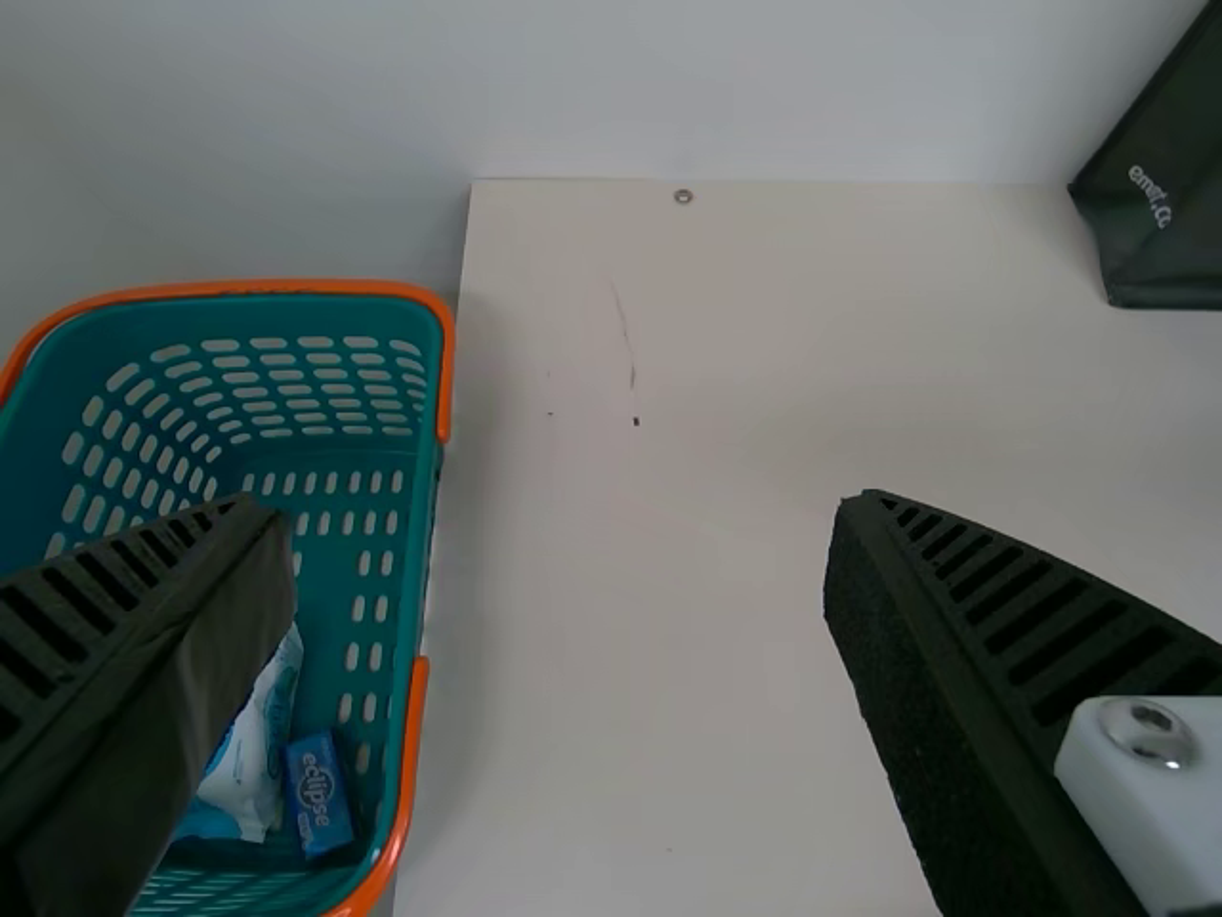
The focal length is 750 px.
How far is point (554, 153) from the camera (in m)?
0.574
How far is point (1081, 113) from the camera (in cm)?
54.0
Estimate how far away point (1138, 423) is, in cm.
50.7
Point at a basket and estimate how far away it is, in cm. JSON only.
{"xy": [251, 291], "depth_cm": 49.9}
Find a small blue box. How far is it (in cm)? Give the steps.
Location: (321, 795)
Endpoints: (301, 741), (328, 852)
Apparent span = √((328 − 301)² + (852 − 741)²) = 114 px
Physical span ≈ 7.5 cm
Distance from the camera = focal length × physical span ÷ apparent span = 750 × 7.5 ÷ 114 = 49.3 cm
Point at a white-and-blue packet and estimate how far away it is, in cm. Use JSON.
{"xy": [251, 767], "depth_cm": 48.6}
